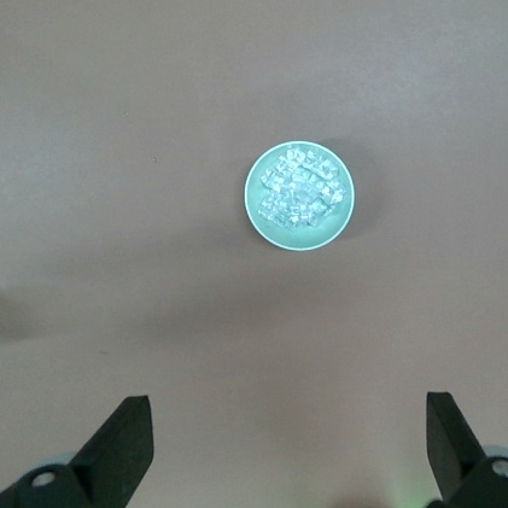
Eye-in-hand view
(1) What would you say the width of the ice is (centimeters)? Number only.
Solution: 11
(2) Tell me how far into the scene the ice sits, measured from the camera. Measure in centimeters. Number only.
Solution: 59
